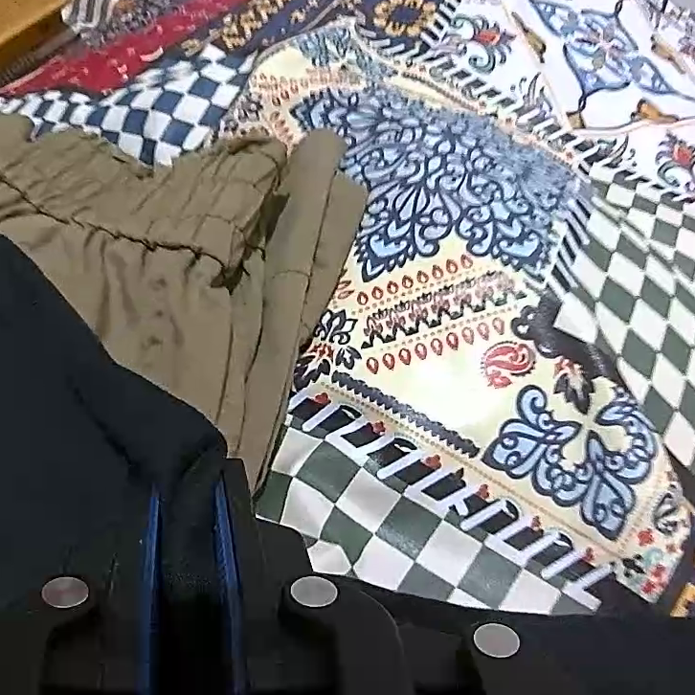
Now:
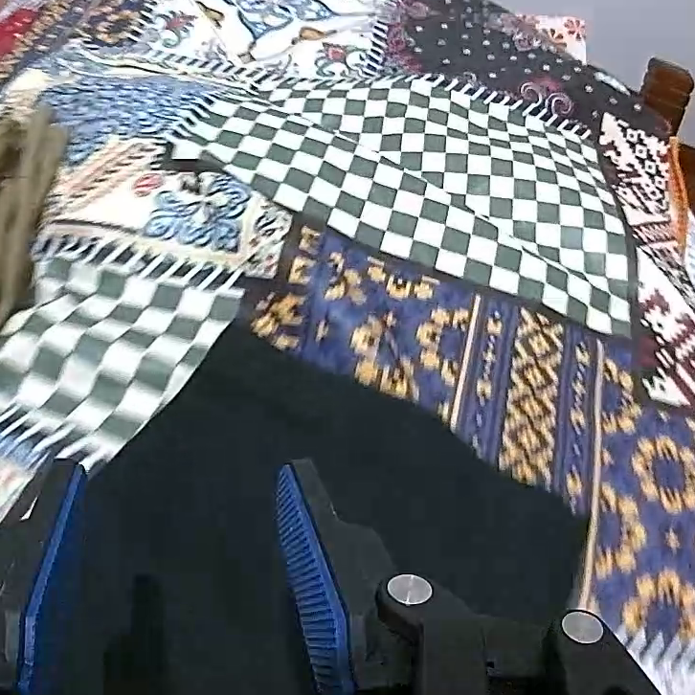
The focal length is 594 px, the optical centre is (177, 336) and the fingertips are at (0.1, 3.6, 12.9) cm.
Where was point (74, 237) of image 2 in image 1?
[363, 419]
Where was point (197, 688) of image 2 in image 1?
out of view
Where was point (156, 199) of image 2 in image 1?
[518, 399]
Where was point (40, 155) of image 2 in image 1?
[322, 229]
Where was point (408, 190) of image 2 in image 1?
out of view
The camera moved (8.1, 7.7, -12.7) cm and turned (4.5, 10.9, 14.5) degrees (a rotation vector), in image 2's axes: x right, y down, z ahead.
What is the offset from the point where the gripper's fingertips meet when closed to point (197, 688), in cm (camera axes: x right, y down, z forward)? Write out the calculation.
Match in image 1: out of view, so can't triangulate
Estimated depth ~ 15.6 cm
Right of the camera ~ 0.6 cm
Down from the camera ~ 10.6 cm
From the fingertips = (right, down, depth) - fingertips = (0.6, 10.6, 15.6) - (0.1, 3.6, 12.9) = (0.5, 7.0, 2.7) cm
If I closed now, would that point be between the fingertips? no
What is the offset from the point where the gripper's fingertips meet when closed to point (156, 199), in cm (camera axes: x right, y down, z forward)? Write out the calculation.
Match in image 1: (518, 399)
Lens distortion: too large to triangulate
Estimated depth ~ 29.1 cm
Right of the camera = (x - centre x) * depth / focal length = (156 - 177) * 29.1 / 594 = -1.0 cm
Down from the camera = (y - centre y) * depth / focal length = (199 - 336) * 29.1 / 594 = -6.7 cm
From the fingertips = (right, down, depth) - fingertips = (-1.0, -6.7, 29.1) - (0.1, 3.6, 12.9) = (-1.1, -10.3, 16.2) cm
If I closed now, would that point be between the fingertips? no
